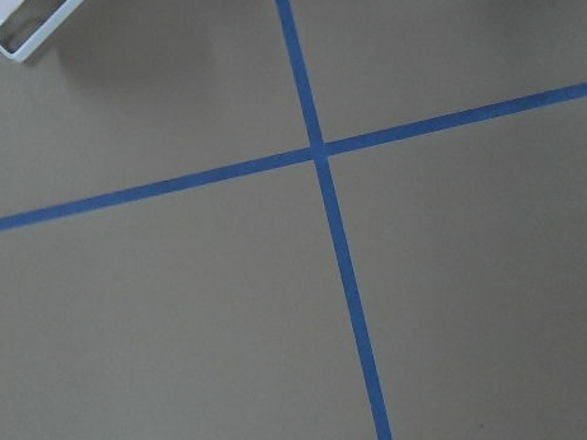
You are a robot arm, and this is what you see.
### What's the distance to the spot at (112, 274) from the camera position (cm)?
43.4 centimetres.

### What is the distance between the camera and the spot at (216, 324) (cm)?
43.2 centimetres.

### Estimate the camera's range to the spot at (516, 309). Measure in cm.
42.9 centimetres.

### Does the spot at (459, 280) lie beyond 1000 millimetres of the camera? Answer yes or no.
No.

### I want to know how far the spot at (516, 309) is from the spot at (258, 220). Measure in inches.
7.6 inches.

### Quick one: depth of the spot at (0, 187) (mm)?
436 millimetres.

